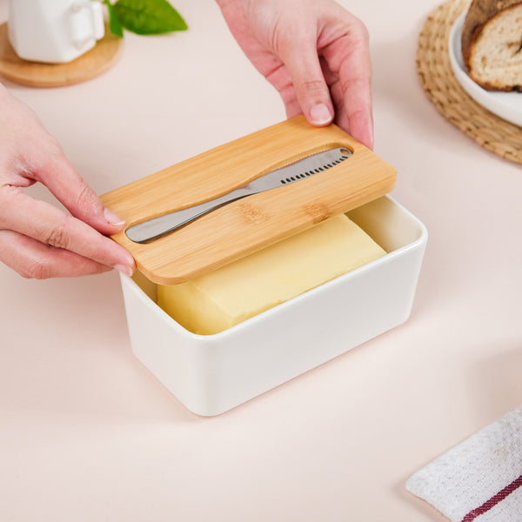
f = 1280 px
the white ceramic butter dish at pixel <283, 324> overall length = 15.5 centimeters.
the block of butter at pixel <269, 277> size along longest axis = 11.2 centimeters.
estimated 3D distance, the white ceramic butter dish at pixel <283, 324> to the butter knife at pixel <240, 192> = 7.9 centimeters.
the wooden lid at pixel <250, 210> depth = 67.7 centimeters.
